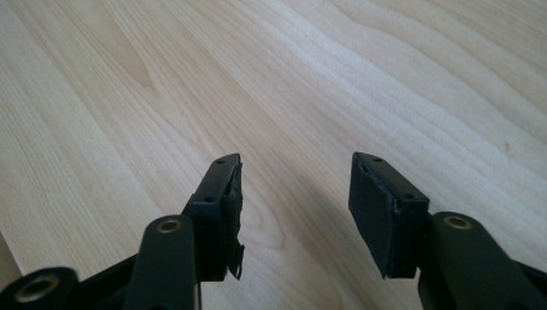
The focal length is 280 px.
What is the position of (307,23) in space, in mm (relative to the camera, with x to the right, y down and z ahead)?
(20, -74, 156)

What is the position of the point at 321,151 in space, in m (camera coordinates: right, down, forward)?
(0.025, -0.002, 0.139)

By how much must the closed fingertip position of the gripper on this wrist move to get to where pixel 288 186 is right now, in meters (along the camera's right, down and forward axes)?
(-0.001, 0.007, 0.025)

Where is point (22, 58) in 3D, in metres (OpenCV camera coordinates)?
(-0.169, -0.066, 0.189)

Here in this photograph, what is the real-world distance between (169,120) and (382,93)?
0.115m

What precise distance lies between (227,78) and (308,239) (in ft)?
0.316

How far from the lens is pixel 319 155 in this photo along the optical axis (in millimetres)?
139

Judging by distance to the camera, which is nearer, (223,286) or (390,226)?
(390,226)

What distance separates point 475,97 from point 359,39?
63mm

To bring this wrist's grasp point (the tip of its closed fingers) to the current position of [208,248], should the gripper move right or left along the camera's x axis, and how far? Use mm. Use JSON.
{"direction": "left", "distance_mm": 26}

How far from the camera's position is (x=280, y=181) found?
0.139 meters

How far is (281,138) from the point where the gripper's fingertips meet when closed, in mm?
36

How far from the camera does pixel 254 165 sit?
0.468ft

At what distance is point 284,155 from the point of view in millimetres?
141

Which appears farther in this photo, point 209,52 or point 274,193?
point 209,52

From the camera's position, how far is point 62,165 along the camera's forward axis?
0.534 feet

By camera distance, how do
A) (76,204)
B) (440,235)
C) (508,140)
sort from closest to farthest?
(440,235) < (508,140) < (76,204)

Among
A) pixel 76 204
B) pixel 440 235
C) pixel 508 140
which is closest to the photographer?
pixel 440 235

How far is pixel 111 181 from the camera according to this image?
0.155 m

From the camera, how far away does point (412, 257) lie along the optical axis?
0.073m

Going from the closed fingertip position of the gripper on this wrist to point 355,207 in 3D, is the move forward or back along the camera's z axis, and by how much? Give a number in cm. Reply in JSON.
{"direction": "back", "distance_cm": 1.8}

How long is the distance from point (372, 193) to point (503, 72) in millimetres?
108

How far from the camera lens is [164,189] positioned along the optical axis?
0.148m

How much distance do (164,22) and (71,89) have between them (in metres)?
0.072

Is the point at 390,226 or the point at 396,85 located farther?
the point at 396,85

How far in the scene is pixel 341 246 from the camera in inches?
5.02

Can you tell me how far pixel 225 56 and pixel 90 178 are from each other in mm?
103
